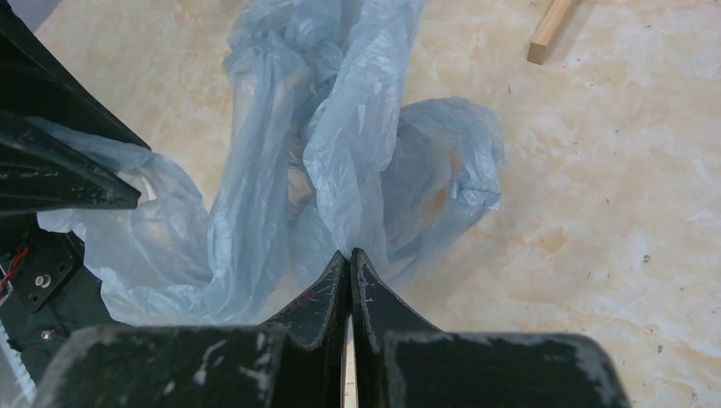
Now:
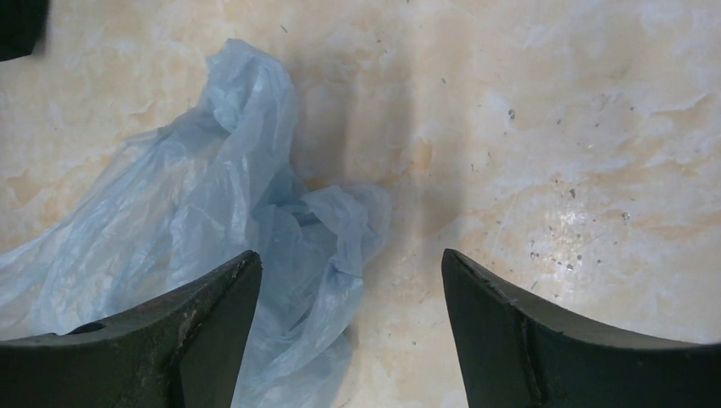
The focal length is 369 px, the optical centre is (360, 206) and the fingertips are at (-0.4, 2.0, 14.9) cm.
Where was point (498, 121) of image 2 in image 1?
[631, 257]
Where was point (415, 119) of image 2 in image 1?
[566, 212]
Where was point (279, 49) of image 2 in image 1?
[495, 101]
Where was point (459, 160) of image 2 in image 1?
[581, 263]
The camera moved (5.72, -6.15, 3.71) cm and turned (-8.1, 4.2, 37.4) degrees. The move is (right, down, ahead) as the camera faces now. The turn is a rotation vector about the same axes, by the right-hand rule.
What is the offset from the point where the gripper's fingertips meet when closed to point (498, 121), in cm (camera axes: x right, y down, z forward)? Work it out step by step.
In image 1: (631, 257)
Lens distortion: small
Without the rotation = (631, 257) rotated by (8.1, -4.2, -37.4) degrees = (559, 45)
Shift in y = 45 - 121 = -76 px
Pixels from centre = 45 - 206 = -161 px
Depth = (focal length * move down - pixels from centre * move ahead) / shift = (369 * (-6.15) - (-161) * 3.71) / (-76) = (-2269.35 - (-597.31)) / (-76) = -1672.04 / (-76) = 22.0 cm
Right of the camera = (x - centre x) * depth / focal length = (498 - 360) * 22.0 / 369 = 8.2 cm
Down from the camera = (y - centre y) * depth / focal length = (121 - 206) * 22.0 / 369 = -5.1 cm
Offset = (right, down, depth) - fingertips = (8.2, -5.1, 22.0) - (-0.4, 2.0, 14.9) = (8.6, -7.1, 7.1) cm
If I closed now, would that point be between the fingertips? no
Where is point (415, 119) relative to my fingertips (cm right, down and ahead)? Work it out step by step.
In image 1: (566, 212)
Lens distortion: small
Without the rotation = (566, 212) rotated by (8.1, -4.2, -37.4) degrees = (485, 46)
Shift in y = 46 - 119 = -73 px
Pixels from centre = 46 - 206 = -160 px
Depth = (focal length * move down - pixels from centre * move ahead) / shift = (369 * (-6.15) - (-160) * 3.71) / (-73) = (-2269.35 - (-593.6)) / (-73) = -1675.75 / (-73) = 23.0 cm
Right of the camera = (x - centre x) * depth / focal length = (415 - 360) * 23.0 / 369 = 3.4 cm
Down from the camera = (y - centre y) * depth / focal length = (119 - 206) * 23.0 / 369 = -5.4 cm
Offset = (right, down, depth) - fingertips = (3.4, -5.4, 23.0) - (-0.4, 2.0, 14.9) = (3.8, -7.4, 8.1) cm
If I closed now, would that point be between the fingertips? no
